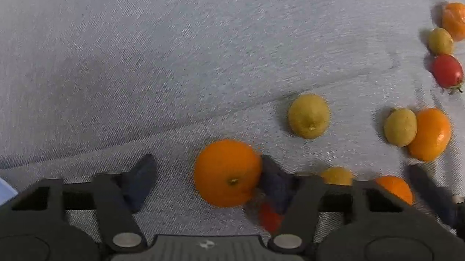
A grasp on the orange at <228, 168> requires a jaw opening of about 0.033 metres.
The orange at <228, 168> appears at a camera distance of 0.129 metres.
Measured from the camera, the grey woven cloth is 0.175 metres away.
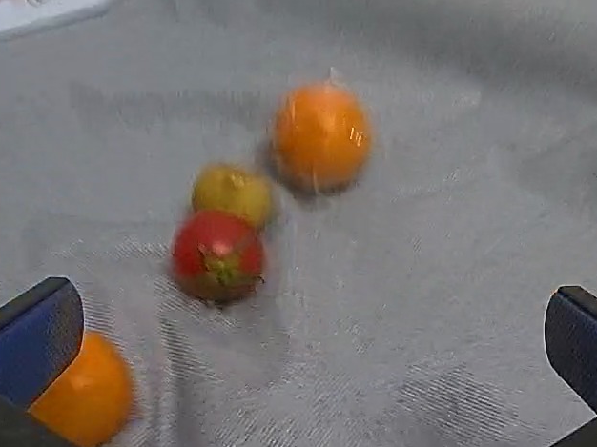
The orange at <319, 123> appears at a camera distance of 0.250 metres.
